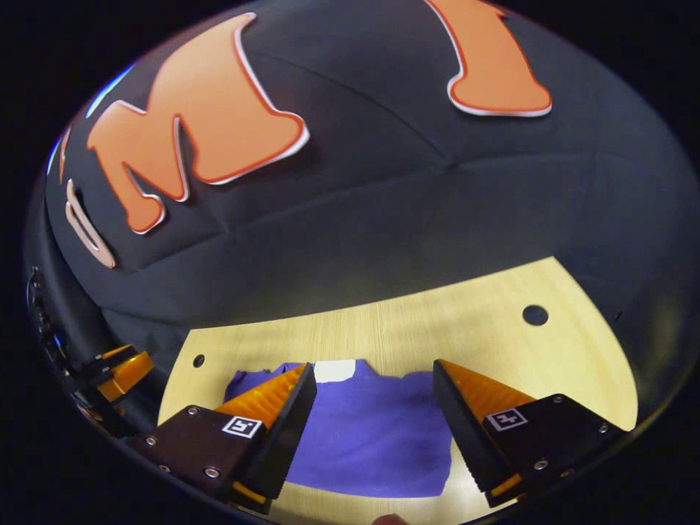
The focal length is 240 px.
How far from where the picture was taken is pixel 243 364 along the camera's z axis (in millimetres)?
479

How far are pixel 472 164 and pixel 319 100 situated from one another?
20.1cm

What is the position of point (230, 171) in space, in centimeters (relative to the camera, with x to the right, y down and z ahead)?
(-14.6, -12.4, 23.8)

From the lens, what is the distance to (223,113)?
0.176 m

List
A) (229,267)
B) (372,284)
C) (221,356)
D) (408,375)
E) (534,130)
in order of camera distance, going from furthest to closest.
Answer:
1. (221,356)
2. (372,284)
3. (229,267)
4. (408,375)
5. (534,130)

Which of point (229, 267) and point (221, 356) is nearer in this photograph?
point (229, 267)

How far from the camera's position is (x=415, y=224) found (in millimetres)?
330

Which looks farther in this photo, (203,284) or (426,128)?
(203,284)

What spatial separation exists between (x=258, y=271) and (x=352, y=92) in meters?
0.353

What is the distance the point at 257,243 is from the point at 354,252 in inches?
6.16

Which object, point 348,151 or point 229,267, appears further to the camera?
point 229,267

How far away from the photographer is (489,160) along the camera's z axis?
0.768 feet

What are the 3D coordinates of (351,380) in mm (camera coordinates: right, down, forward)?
(-1, 235, 365)

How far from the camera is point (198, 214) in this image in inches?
11.34

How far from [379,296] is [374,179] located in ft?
1.022

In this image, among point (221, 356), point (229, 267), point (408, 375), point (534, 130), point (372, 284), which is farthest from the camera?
point (221, 356)

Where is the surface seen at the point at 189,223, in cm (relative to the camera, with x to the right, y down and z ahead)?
(-25.0, -7.0, 29.9)

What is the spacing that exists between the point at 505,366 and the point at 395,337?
222 mm

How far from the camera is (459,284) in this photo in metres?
0.485

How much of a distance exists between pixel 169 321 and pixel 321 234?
67.4 cm

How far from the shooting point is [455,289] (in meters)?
0.478

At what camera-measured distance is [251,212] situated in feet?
0.971

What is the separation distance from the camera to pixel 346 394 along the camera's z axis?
345 mm
